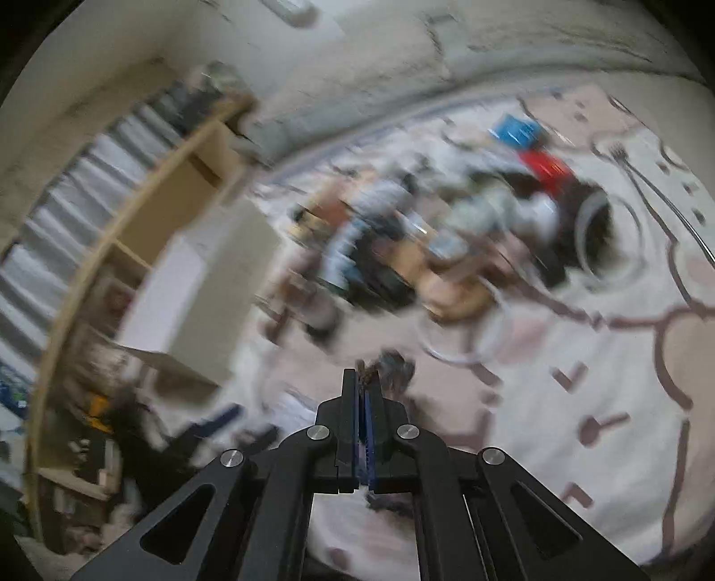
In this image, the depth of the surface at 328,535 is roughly 179 millimeters.
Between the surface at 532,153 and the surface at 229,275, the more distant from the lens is the surface at 229,275.
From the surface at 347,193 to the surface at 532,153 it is 290 millimeters.
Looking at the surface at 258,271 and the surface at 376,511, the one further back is the surface at 258,271.
